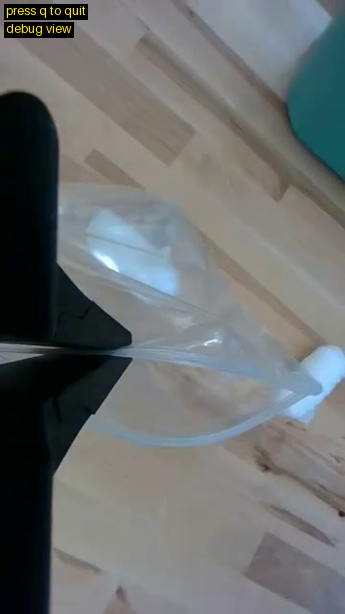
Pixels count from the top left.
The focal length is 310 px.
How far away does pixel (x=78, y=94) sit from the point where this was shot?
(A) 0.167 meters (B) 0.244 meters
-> (B)
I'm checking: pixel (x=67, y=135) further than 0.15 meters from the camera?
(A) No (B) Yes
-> (B)
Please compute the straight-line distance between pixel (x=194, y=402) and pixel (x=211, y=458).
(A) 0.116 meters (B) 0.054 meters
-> (B)
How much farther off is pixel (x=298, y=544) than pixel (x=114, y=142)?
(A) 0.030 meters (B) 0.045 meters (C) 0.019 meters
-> (B)
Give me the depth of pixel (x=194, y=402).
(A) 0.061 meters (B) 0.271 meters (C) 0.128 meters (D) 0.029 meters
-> (B)
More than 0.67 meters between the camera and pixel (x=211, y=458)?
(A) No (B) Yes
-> (A)
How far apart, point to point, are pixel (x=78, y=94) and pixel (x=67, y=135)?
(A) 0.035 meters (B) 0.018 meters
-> (A)
